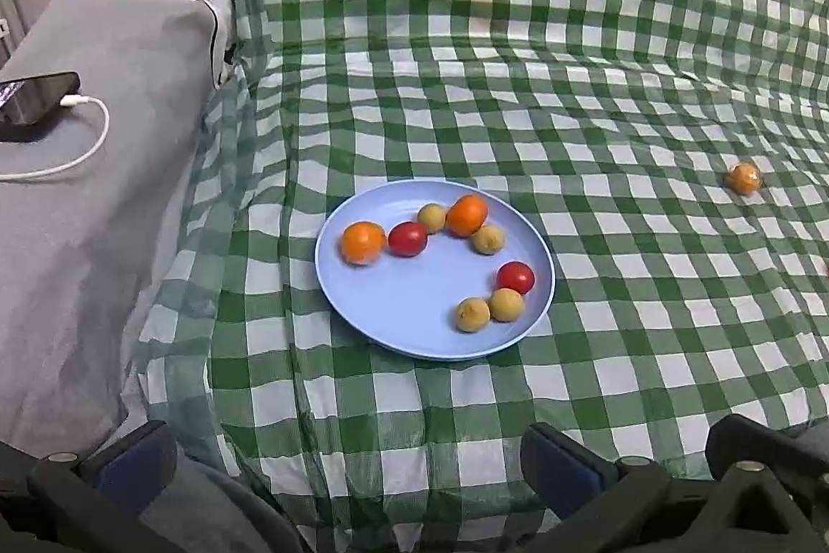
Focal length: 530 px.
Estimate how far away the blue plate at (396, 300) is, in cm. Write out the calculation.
Physical size: about 19.6 cm
Opposite edges: (323, 225), (545, 314)
Size in pixels = sqrt((545 - 323)^2 + (314 - 225)^2) = 239 px
Distance from the camera = focal length * physical size / size in pixels = 530 * 19.6 / 239 = 43.5 cm
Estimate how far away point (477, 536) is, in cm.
34.0
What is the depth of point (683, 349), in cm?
39.0
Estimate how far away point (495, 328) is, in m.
0.404
